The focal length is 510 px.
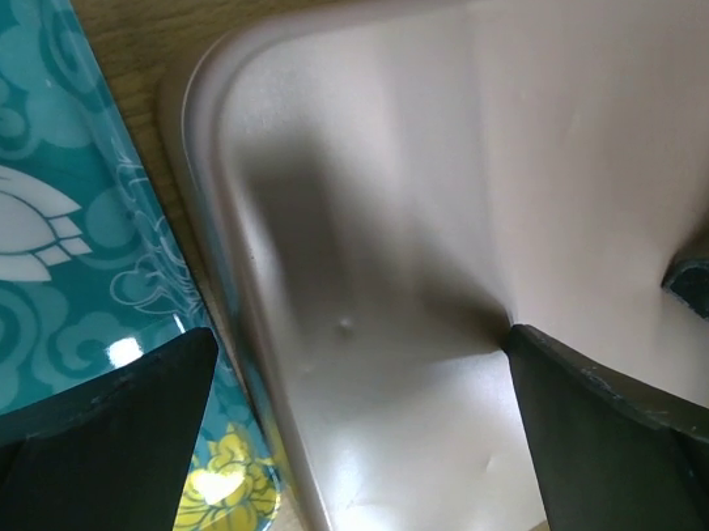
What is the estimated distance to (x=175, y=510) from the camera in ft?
0.393

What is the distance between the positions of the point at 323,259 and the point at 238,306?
0.022 meters

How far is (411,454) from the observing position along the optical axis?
0.145 meters

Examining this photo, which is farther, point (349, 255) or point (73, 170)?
point (73, 170)

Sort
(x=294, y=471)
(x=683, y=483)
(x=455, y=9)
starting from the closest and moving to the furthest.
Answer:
(x=683, y=483) → (x=455, y=9) → (x=294, y=471)

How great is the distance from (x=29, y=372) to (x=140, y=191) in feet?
0.212

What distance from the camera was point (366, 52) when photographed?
103 mm

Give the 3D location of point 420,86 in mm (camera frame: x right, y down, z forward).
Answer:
(14, -38, 111)

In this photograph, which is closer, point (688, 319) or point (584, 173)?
point (584, 173)

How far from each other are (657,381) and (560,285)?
0.073 m

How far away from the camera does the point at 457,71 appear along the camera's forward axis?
11.4cm

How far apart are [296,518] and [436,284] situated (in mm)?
146

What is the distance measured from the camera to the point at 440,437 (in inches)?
5.82

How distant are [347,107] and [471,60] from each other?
0.032 metres

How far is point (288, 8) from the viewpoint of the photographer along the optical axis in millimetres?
156

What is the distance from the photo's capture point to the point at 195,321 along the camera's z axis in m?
0.157

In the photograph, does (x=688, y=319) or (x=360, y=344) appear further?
(x=688, y=319)

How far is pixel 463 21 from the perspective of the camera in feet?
0.365

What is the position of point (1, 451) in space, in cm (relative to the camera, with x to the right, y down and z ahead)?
(-4.5, 2.4, 6.4)

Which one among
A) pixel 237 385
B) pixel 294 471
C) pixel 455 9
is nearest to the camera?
pixel 455 9

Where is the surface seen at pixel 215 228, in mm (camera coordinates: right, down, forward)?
(-28, -7, 104)

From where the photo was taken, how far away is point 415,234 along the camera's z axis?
122 millimetres

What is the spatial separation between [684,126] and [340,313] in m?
0.121
